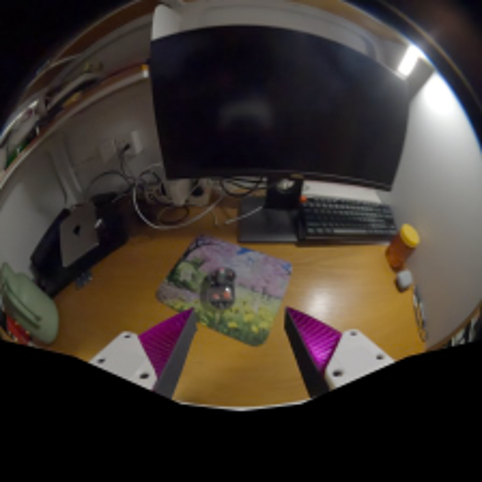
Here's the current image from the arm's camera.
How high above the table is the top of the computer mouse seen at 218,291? 3.5 cm.
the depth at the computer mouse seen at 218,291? 36.8 cm.
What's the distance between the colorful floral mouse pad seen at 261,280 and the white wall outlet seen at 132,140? 59.8 cm.
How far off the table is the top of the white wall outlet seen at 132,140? 24.9 cm.
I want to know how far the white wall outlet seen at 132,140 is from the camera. 48.9 cm.
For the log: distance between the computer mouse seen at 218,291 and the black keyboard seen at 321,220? 31.5 cm.
